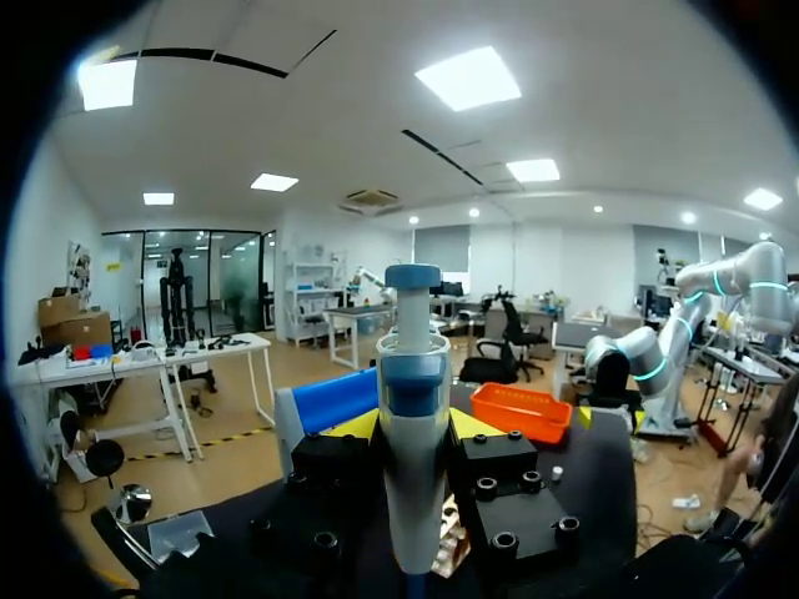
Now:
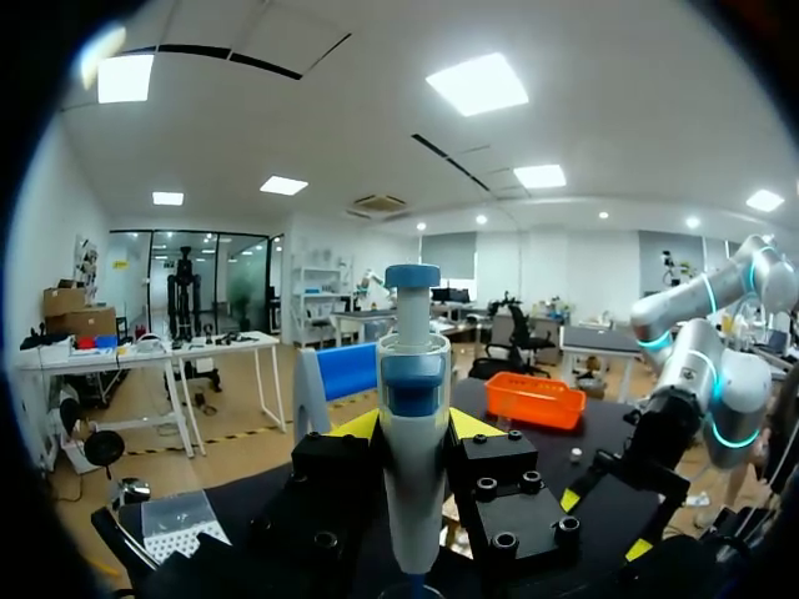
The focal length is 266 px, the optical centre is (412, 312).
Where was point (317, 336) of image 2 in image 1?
[311, 332]
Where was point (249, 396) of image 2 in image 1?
[243, 397]
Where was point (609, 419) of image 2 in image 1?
[596, 431]
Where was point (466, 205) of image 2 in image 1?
[458, 198]
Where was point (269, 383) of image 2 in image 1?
[263, 382]
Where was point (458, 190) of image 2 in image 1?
[450, 184]
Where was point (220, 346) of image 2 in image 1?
[213, 350]
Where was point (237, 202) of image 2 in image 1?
[228, 200]
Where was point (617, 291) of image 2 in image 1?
[611, 285]
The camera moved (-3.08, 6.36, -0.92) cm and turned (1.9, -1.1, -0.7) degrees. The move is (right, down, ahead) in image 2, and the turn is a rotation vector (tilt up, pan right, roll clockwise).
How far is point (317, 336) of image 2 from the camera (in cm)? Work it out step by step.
Match in image 1: (311, 332)
Lens distortion: small
Corrected for the turn = (311, 332) rotated by (-1.9, 1.1, 0.7) degrees = (316, 340)
Parallax in y = 340 − 336 = 4 px, too small to triangulate
Depth by eye ≈ 467.8 cm
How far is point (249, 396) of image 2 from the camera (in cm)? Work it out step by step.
Match in image 1: (243, 397)
Lens distortion: too large to triangulate
Depth by eye ≈ 227.0 cm
